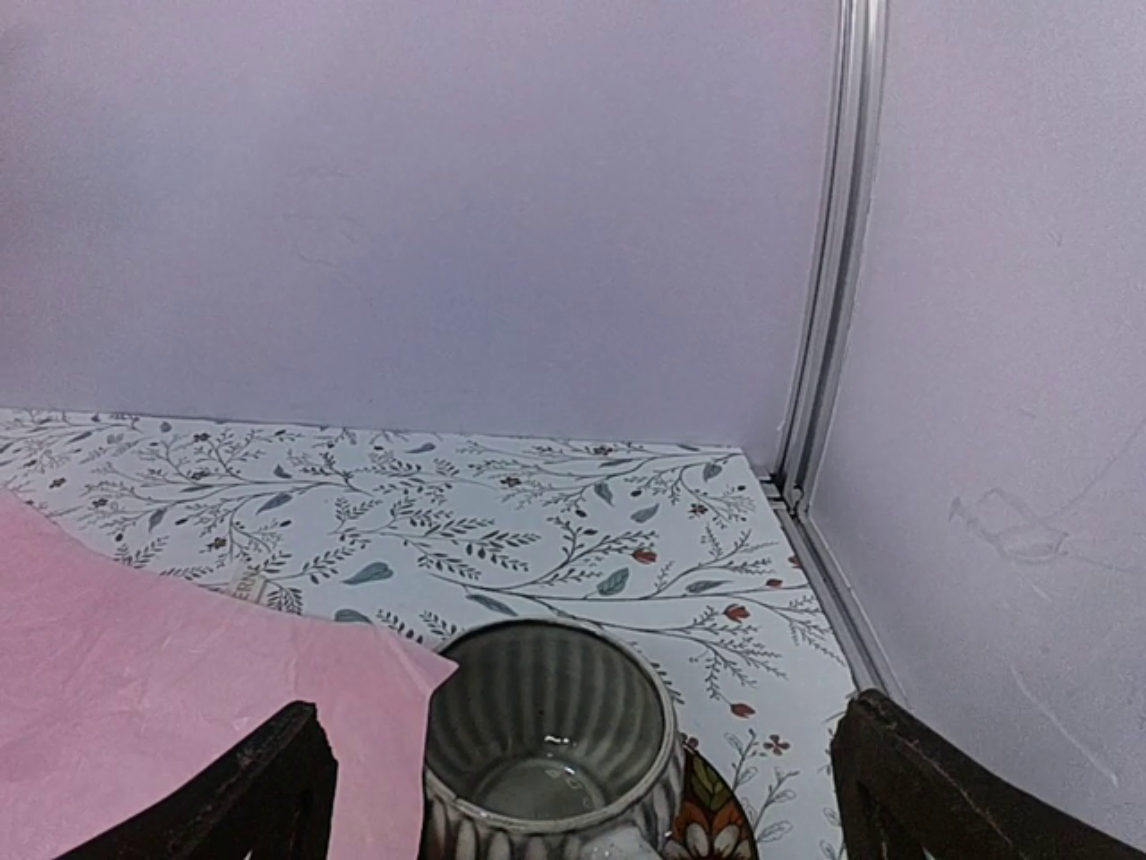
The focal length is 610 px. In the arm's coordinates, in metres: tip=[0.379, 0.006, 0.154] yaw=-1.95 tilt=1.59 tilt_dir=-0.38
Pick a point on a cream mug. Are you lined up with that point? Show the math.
Cream mug: pixel (555, 753)
Going straight down, the gripper lands: below the picture
Offset right in the picture ≈ -0.004 m
Offset up in the picture ≈ 0.090 m
Picture right, in the arm's axes = (cos(yaw), sin(yaw)) = (cos(-1.95), sin(-1.95)) = (-0.370, -0.929)
Picture up, in the arm's axes = (-sin(yaw), cos(yaw)) = (0.929, -0.370)
Move = offset right × picture right + offset up × picture up = -0.004 × (-0.370, -0.929) + 0.090 × (0.929, -0.370) = (0.085, -0.030) m
Target = tip + move = (0.379, 0.006) + (0.085, -0.030) = (0.464, -0.024) m
Distance to move = √(0.085² + (-0.030)²) = 0.090 m
Lined up (within 0.02 m)? 0.090 ≥ 0.02, so no
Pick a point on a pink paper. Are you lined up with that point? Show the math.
Pink paper: pixel (136, 672)
Going straight down, the gripper lands: below the picture
Offset right in the picture ≈ -0.205 m
Offset up in the picture ≈ 0.091 m
Picture right, in the arm's axes = (cos(yaw), sin(yaw)) = (cos(-1.95), sin(-1.95)) = (-0.370, -0.929)
Picture up, in the arm's axes = (-sin(yaw), cos(yaw)) = (0.929, -0.370)
Move = offset right × picture right + offset up × picture up = -0.205 × (-0.370, -0.929) + 0.091 × (0.929, -0.370) = (0.160, 0.157) m
Target = tip + move = (0.379, 0.006) + (0.160, 0.157) = (0.539, 0.163) m
Distance to move = √(0.160² + 0.157²) = 0.224 m
Lined up (within 0.02 m)? 0.224 ≥ 0.02, so no
